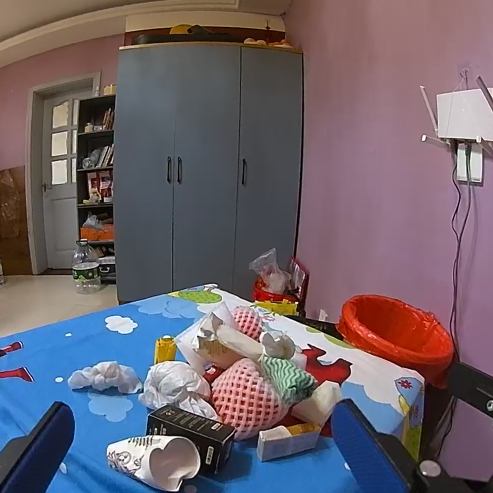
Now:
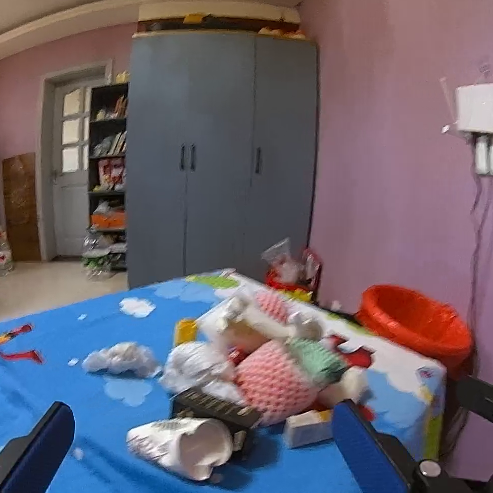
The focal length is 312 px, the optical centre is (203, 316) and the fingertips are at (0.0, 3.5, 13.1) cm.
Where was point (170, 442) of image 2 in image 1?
[144, 456]
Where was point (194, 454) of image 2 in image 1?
[167, 468]
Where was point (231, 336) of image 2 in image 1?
[205, 355]
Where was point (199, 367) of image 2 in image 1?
[174, 385]
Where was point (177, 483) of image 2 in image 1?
out of view
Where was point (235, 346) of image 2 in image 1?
[211, 363]
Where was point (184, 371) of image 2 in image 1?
[160, 389]
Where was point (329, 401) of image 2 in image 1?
[302, 415]
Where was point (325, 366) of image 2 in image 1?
[292, 383]
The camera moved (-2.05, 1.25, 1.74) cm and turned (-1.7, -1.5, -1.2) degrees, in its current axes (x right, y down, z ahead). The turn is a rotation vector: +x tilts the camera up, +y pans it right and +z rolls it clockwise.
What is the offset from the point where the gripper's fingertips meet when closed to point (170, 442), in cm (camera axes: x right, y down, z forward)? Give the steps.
In image 1: (144, 456)
Lens distortion: too large to triangulate
Estimated depth ≈ 22.5 cm
Right of the camera ≈ -2.5 cm
Down from the camera ≈ 9.7 cm
From the fingertips = (right, down, depth) − fingertips = (-2.5, 9.7, 22.5) − (0.0, 3.5, 13.1) = (-2.5, 6.2, 9.4) cm
Between the fingers? no
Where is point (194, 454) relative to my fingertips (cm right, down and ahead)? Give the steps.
In image 1: (167, 468)
Lens distortion: too large to triangulate
Estimated depth ≈ 23.0 cm
Right of the camera ≈ -0.7 cm
Down from the camera ≈ 11.0 cm
From the fingertips = (right, down, depth) − fingertips = (-0.7, 11.0, 23.0) − (0.0, 3.5, 13.1) = (-0.7, 7.5, 9.9) cm
Between the fingers? no
